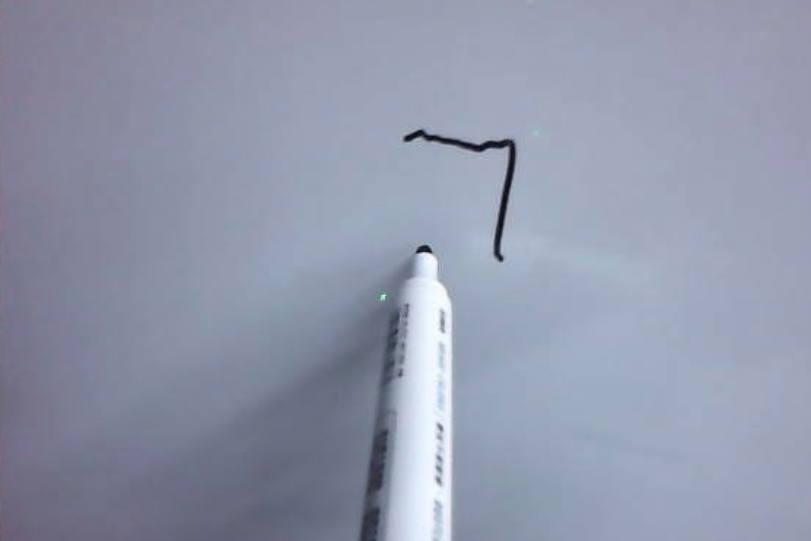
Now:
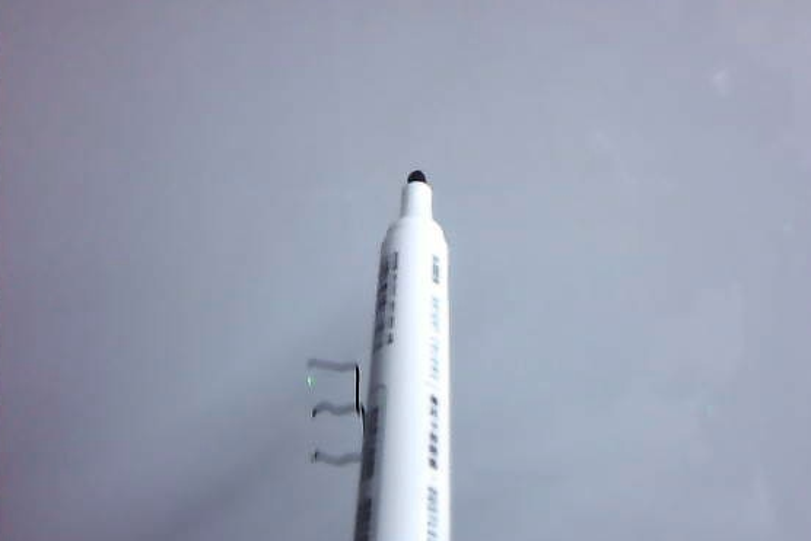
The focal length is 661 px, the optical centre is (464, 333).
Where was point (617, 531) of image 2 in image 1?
out of view
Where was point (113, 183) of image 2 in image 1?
out of view
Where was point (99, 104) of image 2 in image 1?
out of view
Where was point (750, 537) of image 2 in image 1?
out of view
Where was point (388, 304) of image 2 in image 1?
moved
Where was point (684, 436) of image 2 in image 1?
out of view
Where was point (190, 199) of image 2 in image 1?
out of view
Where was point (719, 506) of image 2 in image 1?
out of view
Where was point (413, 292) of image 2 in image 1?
moved
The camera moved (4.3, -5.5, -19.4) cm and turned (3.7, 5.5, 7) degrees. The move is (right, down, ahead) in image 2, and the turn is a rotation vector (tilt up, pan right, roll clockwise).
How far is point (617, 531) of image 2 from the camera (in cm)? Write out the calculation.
Same point in image 1: out of view, so can't triangulate
Depth by eye ≈ 35.0 cm
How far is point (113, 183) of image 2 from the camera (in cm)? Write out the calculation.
Same point in image 1: out of view, so can't triangulate
Depth by eye ≈ 39.8 cm
